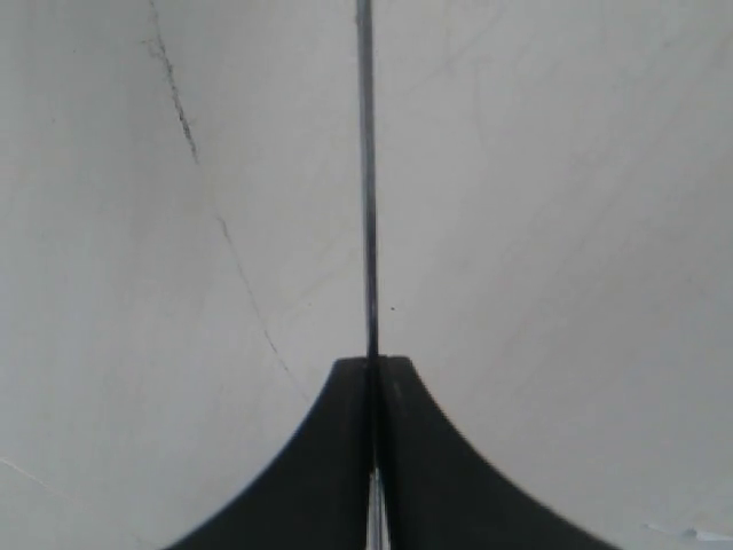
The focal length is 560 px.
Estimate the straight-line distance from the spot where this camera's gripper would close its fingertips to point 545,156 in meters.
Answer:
0.109

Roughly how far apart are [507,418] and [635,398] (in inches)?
2.12

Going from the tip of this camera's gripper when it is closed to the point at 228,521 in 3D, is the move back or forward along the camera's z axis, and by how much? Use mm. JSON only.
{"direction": "back", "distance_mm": 56}

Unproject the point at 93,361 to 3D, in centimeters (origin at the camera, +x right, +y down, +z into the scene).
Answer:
(-15.7, 6.5, 33.0)

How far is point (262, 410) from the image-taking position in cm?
30.6

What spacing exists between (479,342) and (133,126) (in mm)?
169

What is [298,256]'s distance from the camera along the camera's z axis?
24.2cm

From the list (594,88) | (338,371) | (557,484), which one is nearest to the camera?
(338,371)

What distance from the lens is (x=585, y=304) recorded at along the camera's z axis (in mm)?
211

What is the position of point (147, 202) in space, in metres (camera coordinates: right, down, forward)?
(-0.097, -0.021, 0.253)

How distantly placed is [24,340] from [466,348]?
267mm

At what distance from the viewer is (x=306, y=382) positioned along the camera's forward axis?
0.283 meters

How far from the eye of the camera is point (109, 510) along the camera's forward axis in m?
0.424

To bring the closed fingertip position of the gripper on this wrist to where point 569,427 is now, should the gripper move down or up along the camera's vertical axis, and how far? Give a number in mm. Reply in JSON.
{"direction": "down", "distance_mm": 45}

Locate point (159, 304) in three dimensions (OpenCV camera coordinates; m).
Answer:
(-0.103, 0.028, 0.286)

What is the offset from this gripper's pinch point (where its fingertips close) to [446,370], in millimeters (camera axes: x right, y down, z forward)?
(35, 22, 130)

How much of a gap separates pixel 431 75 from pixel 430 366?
0.419ft

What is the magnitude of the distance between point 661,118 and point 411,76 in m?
0.077

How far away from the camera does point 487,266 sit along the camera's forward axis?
8.49 inches

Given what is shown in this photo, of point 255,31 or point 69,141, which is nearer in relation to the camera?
point 255,31

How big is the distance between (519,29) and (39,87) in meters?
0.195

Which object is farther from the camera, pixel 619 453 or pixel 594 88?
pixel 619 453

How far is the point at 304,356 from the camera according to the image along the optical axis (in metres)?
0.274

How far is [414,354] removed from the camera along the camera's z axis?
0.822ft

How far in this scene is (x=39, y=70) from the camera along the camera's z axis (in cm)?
23.4

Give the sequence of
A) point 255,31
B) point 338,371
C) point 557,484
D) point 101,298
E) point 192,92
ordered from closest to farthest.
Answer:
point 338,371 < point 255,31 < point 192,92 < point 557,484 < point 101,298

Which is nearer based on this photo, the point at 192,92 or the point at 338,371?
the point at 338,371
